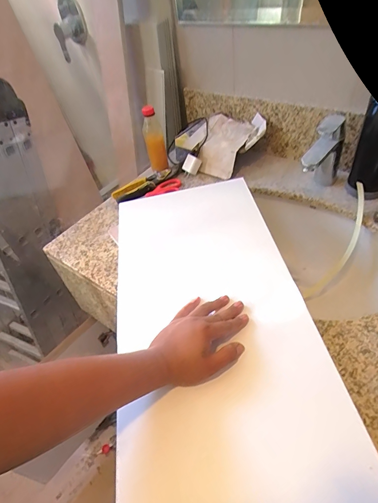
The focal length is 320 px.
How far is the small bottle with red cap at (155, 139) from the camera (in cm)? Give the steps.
Opposite edges: (146, 105), (161, 173)
Physical size ~ 18.5 cm
Size in pixels = sqrt((161 - 146)**2 + (173 - 105)**2) = 70 px
Distance = focal length * physical size / size in pixels = 320 * 18.5 / 70 = 84.6 cm
